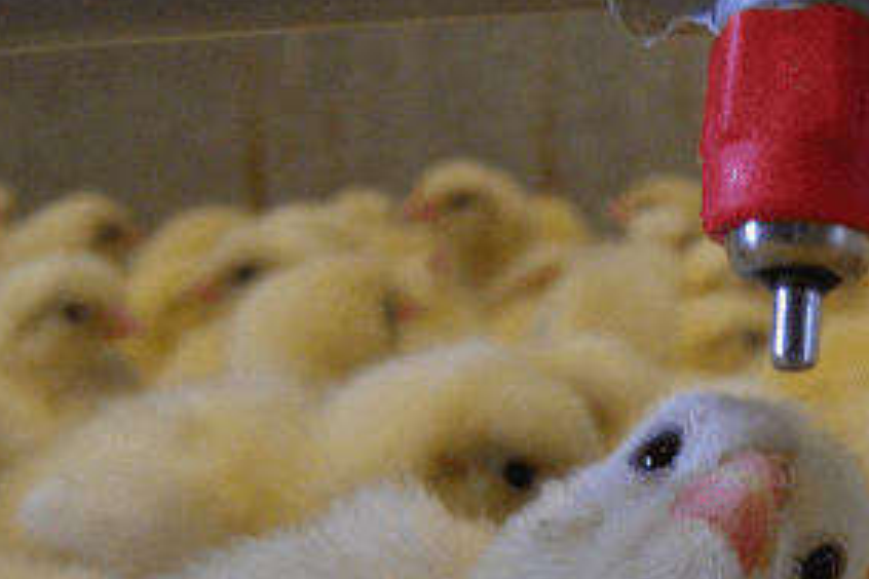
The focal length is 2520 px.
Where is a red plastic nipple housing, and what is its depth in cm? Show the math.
Pixel: (808, 155)
Edge pixels: (790, 368), (821, 7)
Apparent size = √((821 − 790)² + (368 − 7)²) = 362 px
Physical size ≈ 3.1 cm
Depth = focal length × physical size ÷ apparent size = 2520 × 3.1 ÷ 362 = 21.6 cm
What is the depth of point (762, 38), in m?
0.216
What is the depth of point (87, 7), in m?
0.233
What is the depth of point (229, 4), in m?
0.231
